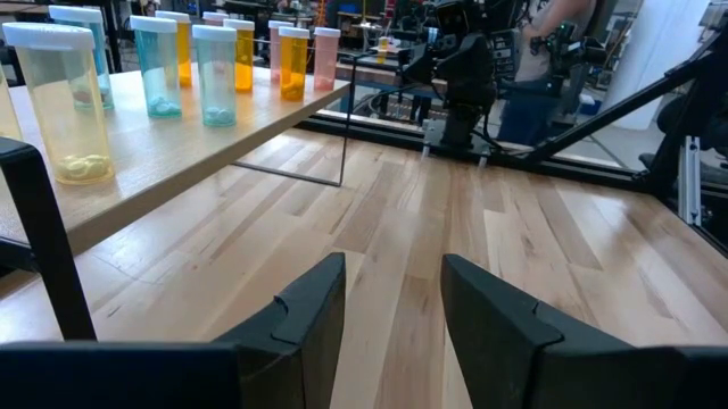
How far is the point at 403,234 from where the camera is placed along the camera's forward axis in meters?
0.436

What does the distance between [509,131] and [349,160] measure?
0.294 metres

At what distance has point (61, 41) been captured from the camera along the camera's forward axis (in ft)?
0.438

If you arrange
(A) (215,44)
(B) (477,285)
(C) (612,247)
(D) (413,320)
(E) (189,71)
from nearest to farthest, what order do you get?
1. (B) (477,285)
2. (A) (215,44)
3. (D) (413,320)
4. (E) (189,71)
5. (C) (612,247)

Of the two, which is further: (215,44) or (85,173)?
(215,44)

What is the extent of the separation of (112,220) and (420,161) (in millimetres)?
560

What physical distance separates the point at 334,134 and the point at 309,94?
14.73 inches

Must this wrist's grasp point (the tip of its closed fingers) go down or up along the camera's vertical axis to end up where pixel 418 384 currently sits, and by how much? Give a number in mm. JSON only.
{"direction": "down", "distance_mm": 106}

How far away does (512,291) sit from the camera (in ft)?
0.262

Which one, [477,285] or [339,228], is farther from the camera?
[339,228]

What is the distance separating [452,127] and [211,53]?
536mm

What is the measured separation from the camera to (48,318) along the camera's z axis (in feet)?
0.877

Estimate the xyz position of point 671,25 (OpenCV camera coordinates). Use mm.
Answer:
(2705, -1615, 3231)

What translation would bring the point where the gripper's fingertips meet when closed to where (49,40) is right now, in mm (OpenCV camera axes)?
(-124, -79, 21)

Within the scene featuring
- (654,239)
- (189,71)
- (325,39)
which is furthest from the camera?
(654,239)

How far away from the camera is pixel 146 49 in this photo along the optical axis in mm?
238

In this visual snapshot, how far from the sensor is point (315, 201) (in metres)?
0.483

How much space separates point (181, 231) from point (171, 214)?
0.041 metres

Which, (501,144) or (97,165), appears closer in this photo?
(97,165)

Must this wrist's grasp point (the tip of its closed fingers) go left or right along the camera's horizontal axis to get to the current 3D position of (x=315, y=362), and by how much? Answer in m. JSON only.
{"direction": "left", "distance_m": 0.019}

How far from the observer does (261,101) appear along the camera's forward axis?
32.6cm

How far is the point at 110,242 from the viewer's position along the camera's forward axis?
35.5 centimetres

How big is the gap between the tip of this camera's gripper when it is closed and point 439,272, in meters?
0.283

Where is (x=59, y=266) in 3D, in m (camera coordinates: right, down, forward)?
(-0.104, 0.020, 0.124)

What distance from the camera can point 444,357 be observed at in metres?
0.284

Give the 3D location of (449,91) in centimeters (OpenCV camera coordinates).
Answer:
(14.9, -20.8, 65.8)

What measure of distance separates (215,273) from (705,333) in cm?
46.1
